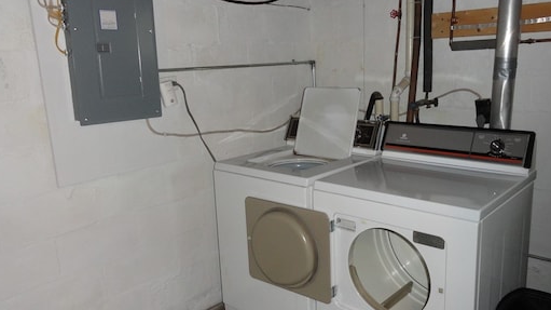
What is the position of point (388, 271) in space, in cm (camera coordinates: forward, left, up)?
(202, -52, -53)

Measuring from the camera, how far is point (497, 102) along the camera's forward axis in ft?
6.70

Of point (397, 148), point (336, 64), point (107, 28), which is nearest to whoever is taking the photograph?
point (107, 28)

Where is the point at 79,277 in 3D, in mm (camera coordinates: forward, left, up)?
(2018, 863, -538)

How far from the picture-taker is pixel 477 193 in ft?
5.31

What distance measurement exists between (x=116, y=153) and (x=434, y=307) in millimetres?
1486

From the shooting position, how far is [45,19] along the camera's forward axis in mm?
1794

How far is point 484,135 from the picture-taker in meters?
1.96

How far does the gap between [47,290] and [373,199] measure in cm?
141

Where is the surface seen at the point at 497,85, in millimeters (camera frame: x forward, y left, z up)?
(2034, -1031, 320)

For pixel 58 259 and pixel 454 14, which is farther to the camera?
pixel 454 14

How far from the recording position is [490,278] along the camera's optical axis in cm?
162

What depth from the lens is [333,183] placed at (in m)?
1.85

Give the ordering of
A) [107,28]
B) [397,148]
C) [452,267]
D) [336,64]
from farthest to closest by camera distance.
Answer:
[336,64], [397,148], [107,28], [452,267]

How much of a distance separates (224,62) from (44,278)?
134cm

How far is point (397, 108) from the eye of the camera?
2491 mm

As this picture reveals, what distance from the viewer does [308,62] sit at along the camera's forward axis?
9.66 ft

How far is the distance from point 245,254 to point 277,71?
44.5 inches

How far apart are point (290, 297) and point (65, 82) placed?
1349 mm

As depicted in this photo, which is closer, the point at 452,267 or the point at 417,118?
the point at 452,267

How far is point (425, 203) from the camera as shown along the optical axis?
5.13 feet

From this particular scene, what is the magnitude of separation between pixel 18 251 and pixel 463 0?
2357 millimetres

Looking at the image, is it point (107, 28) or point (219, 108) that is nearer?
point (107, 28)
